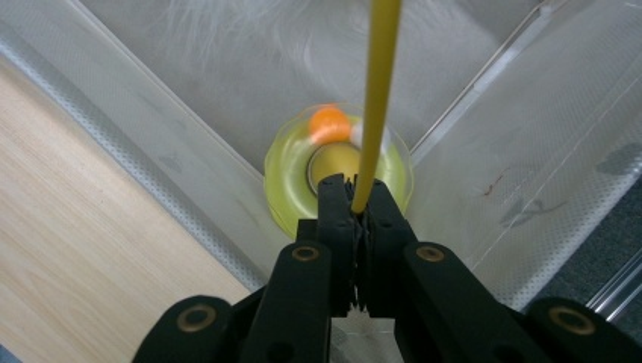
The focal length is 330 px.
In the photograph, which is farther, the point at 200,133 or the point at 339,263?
the point at 200,133

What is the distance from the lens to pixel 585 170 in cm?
10.0

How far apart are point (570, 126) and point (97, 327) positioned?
1.202ft

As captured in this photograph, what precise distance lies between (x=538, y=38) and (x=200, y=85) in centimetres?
27.5

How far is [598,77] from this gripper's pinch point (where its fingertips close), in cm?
11.7

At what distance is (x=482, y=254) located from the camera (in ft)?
0.374

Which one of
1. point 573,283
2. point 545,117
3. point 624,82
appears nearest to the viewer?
point 624,82

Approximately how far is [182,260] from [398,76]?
24.4cm

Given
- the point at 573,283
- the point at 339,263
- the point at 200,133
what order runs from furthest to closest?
the point at 573,283, the point at 200,133, the point at 339,263

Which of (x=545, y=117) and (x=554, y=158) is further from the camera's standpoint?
(x=545, y=117)

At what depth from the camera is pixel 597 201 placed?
0.287ft

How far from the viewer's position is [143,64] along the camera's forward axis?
0.907 ft

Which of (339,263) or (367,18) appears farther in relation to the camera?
(367,18)

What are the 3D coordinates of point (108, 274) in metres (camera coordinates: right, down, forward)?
(-0.186, 0.082, 0.286)

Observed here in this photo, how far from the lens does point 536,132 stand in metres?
0.144

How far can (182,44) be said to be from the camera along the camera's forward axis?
0.905 feet

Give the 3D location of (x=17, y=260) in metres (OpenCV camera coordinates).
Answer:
(-0.265, 0.070, 0.286)

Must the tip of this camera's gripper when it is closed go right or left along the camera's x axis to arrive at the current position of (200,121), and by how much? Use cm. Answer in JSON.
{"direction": "left", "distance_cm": 11.0}

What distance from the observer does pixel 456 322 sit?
52 millimetres

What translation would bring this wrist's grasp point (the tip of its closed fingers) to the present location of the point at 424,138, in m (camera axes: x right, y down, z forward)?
(0.080, -0.043, 0.167)

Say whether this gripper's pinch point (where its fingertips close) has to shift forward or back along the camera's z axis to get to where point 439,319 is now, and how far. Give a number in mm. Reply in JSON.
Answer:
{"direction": "back", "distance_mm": 58}

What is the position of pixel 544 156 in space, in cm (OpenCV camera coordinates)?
(8.6, -0.9, 12.5)

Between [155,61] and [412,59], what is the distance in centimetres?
21.7

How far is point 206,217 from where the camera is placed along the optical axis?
97 mm

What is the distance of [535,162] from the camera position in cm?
12.8

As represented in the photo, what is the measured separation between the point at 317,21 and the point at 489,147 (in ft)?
0.586

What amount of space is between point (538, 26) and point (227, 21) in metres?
0.259
